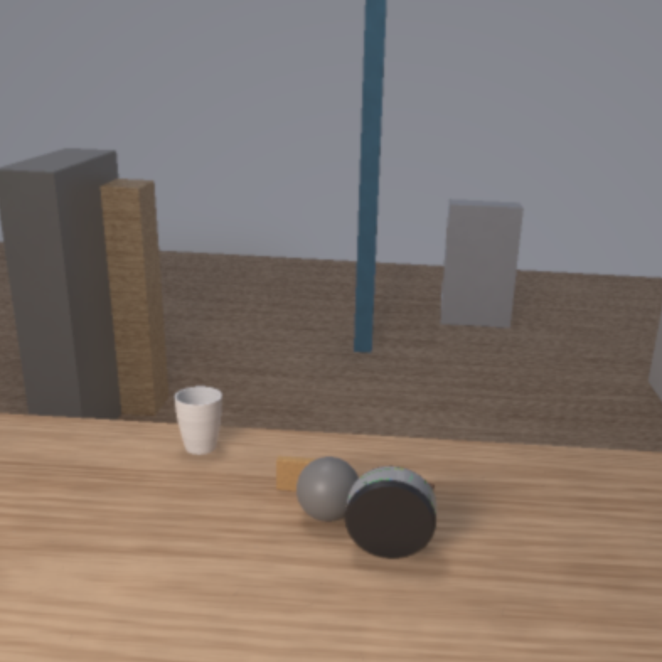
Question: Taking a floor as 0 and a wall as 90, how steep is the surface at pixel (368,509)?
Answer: 90 deg

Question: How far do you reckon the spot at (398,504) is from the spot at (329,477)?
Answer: 8 centimetres

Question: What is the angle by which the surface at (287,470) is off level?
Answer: 89 deg

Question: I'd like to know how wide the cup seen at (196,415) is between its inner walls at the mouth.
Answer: 5 centimetres

